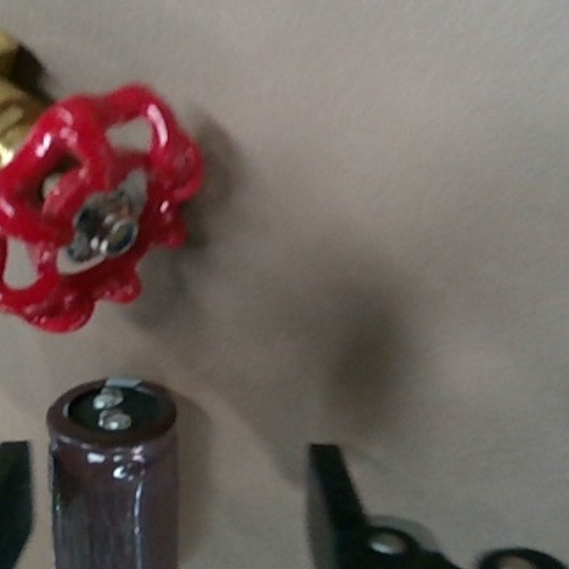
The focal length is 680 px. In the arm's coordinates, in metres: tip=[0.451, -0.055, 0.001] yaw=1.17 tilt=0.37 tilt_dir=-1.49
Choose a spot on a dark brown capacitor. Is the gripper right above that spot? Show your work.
Dark brown capacitor: pixel (112, 426)
Going straight down, the gripper lands at: (167, 497)
Offset right in the picture ≈ -0.006 m
Offset up in the picture ≈ 0.026 m
Picture right, in the arm's axes = (cos(yaw), sin(yaw)) = (cos(1.17), sin(1.17)) = (0.390, 0.921)
Picture up, in the arm's axes = (-sin(yaw), cos(yaw)) = (-0.921, 0.390)
Move = offset right · picture right + offset up · picture up = -0.006 · (0.390, 0.921) + 0.026 · (-0.921, 0.390) = (-0.026, 0.005) m
Goal = tip + move = (0.451, -0.055) + (-0.026, 0.005) = (0.425, -0.050) m
Distance to move = √((-0.026)² + 0.005²) = 0.026 m
Lined up (within 0.02 m)? 0.026 ≥ 0.02, so no
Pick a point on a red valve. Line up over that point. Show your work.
Red valve: pixel (112, 206)
Going straight down, the gripper lands at: (167, 497)
Offset right in the picture ≈ 0.003 m
Offset up in the picture ≈ 0.077 m
Picture right, in the arm's axes = (cos(yaw), sin(yaw)) = (cos(1.17), sin(1.17)) = (0.390, 0.921)
Picture up, in the arm's axes = (-sin(yaw), cos(yaw)) = (-0.921, 0.390)
Move = offset right · picture right + offset up · picture up = 0.003 · (0.390, 0.921) + 0.077 · (-0.921, 0.390) = (-0.070, 0.033) m
Goal = tip + move = (0.451, -0.055) + (-0.070, 0.033) = (0.381, -0.022) m
Distance to move = √((-0.070)² + 0.033²) = 0.077 m
Already lined up (within 0.02 m)? 0.077 ≥ 0.02, so no
